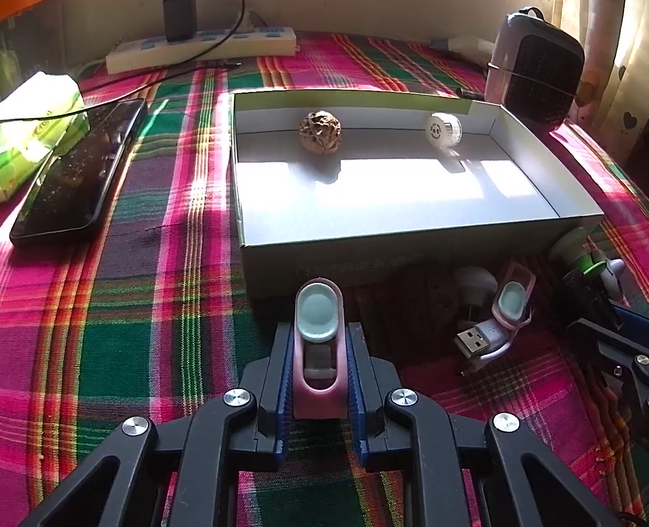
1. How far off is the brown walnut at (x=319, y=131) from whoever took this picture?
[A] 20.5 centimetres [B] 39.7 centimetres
[A] 20.5 centimetres
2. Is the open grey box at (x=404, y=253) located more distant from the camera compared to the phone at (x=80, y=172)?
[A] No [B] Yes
[A] No
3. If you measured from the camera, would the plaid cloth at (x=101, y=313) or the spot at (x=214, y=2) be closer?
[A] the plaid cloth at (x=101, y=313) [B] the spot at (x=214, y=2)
[A] the plaid cloth at (x=101, y=313)
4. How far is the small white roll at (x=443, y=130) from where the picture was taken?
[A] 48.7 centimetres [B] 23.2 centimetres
[B] 23.2 centimetres
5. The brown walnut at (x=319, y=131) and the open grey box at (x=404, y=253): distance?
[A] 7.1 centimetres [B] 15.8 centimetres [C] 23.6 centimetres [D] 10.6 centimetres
[D] 10.6 centimetres
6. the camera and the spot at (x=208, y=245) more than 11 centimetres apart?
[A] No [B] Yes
[B] Yes
